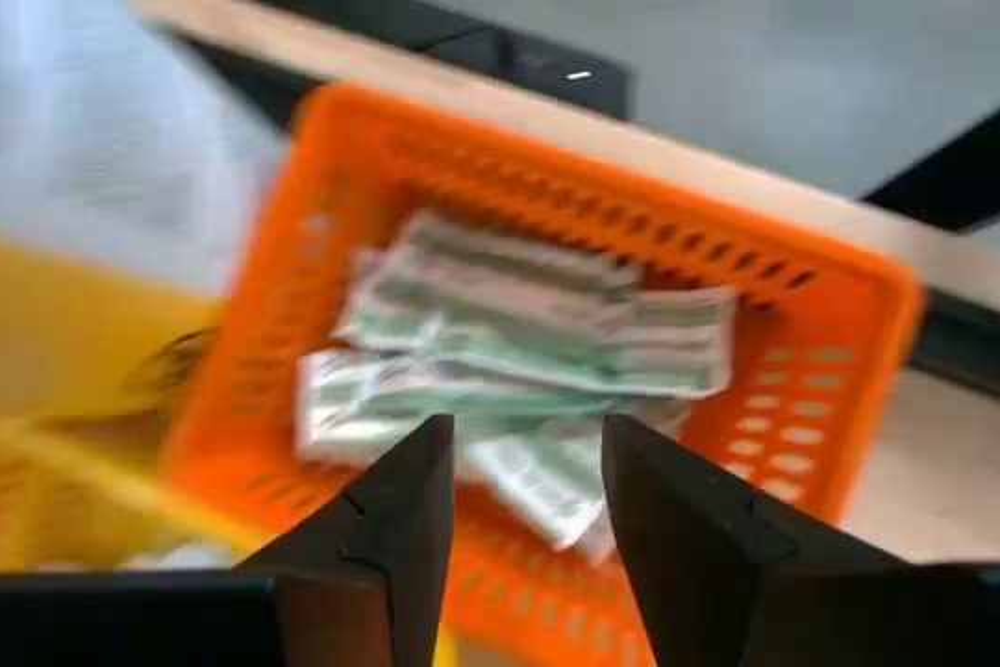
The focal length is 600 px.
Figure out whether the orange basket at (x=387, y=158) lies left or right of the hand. left
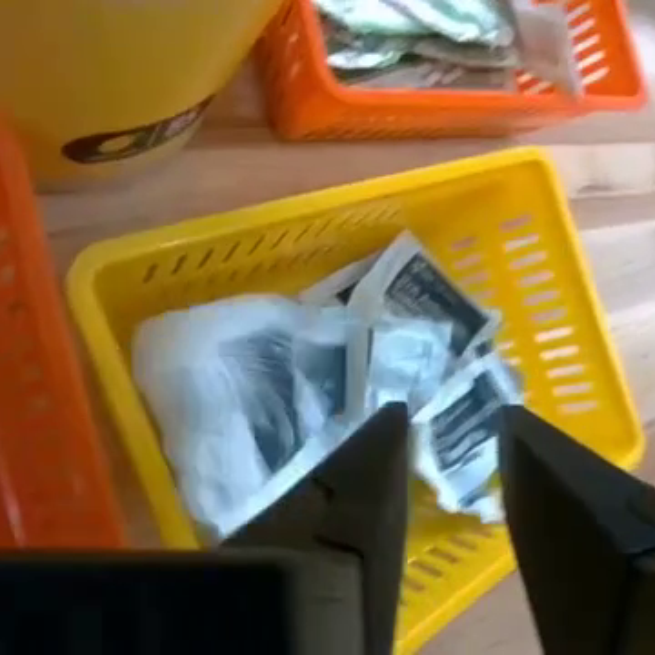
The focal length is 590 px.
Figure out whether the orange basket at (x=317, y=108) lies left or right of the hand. left
